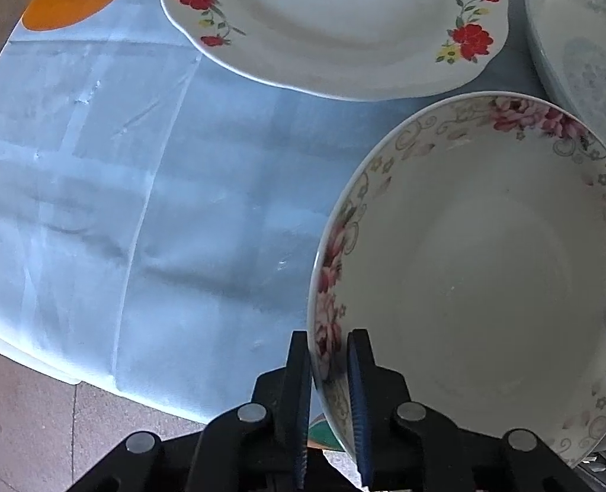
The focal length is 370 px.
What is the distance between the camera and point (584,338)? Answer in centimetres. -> Point (584,338) sits about 14.0 centimetres away.
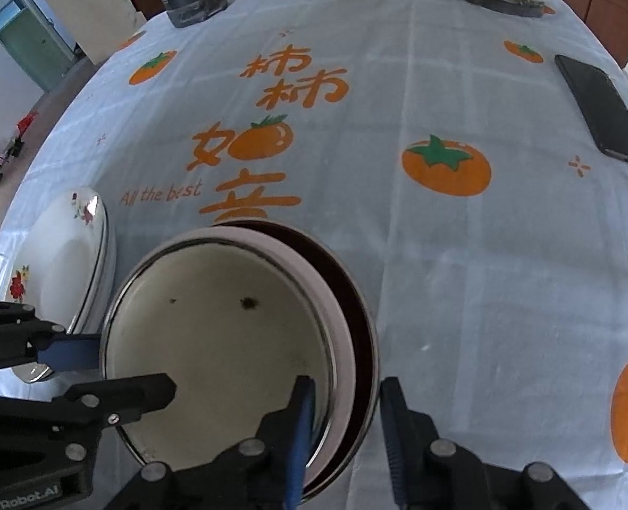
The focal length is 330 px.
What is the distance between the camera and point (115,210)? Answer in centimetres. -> Point (115,210) sits about 27.5 centimetres away.
